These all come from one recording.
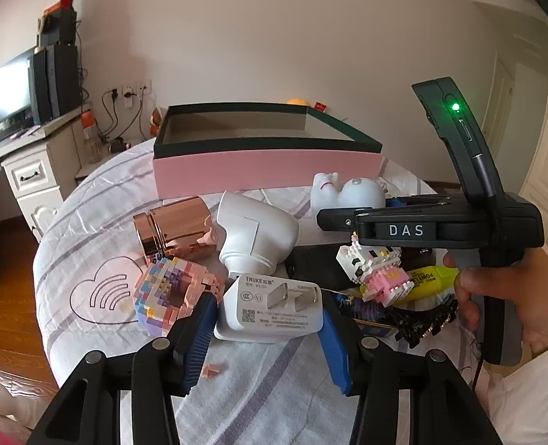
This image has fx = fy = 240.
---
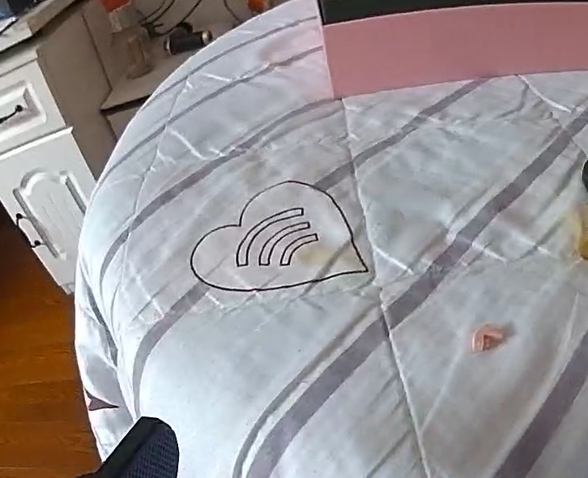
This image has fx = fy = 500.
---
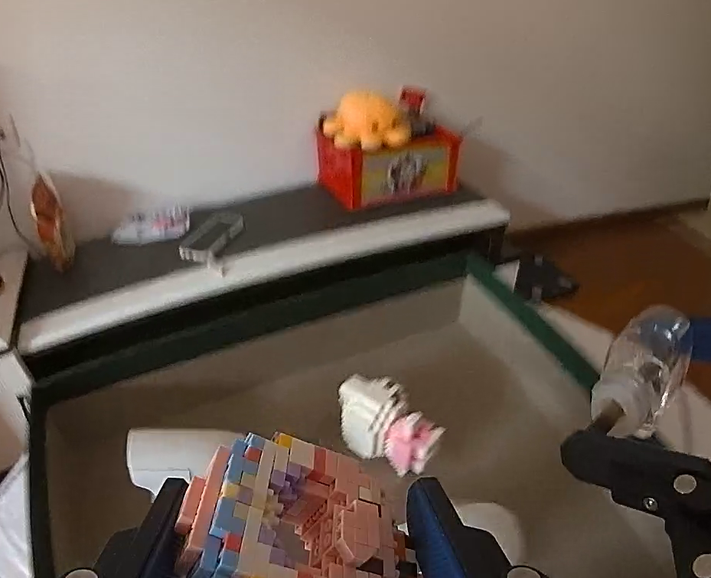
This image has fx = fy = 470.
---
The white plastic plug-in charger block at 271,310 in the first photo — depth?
Close to 94 mm.
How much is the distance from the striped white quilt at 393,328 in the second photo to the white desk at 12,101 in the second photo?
The distance is about 1047 mm.
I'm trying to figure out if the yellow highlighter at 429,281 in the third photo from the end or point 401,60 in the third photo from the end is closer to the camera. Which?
That would be the yellow highlighter at 429,281 in the third photo from the end.
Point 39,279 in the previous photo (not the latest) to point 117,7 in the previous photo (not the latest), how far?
I get 834 mm.
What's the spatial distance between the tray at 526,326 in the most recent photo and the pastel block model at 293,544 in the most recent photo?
Roughly 212 mm in a straight line.
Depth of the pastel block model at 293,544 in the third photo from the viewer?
I'd estimate 87 mm.
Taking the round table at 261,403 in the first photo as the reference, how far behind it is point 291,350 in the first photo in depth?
Approximately 28 mm.
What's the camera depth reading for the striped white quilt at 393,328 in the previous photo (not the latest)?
That's 152 mm.
